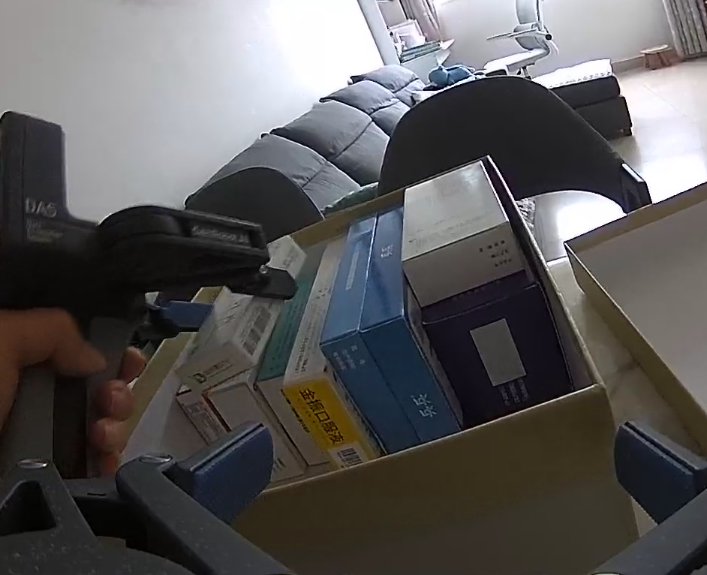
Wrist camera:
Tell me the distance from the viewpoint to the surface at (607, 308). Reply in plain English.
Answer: Looking through the camera, the surface at (607, 308) is about 33.3 cm away.
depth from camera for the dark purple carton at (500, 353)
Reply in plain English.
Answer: Relative to the camera, the dark purple carton at (500, 353) sits at a depth of 30.2 cm.
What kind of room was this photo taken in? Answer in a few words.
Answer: A home living room
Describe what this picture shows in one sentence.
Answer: An open box packed with smaller cartons in white, blue, yellow and purple sits in front of dark chairs and a grey sofa, while a hand holds a black gripper-like tool over it.
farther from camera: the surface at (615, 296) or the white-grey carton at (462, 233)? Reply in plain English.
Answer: Of the pair the surface at (615, 296) and the white-grey carton at (462, 233), the one farther out is the surface at (615, 296).
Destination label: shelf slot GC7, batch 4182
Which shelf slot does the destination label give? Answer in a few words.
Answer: Shelf slot GC7
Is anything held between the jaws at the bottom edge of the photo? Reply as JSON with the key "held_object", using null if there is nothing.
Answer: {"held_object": null}
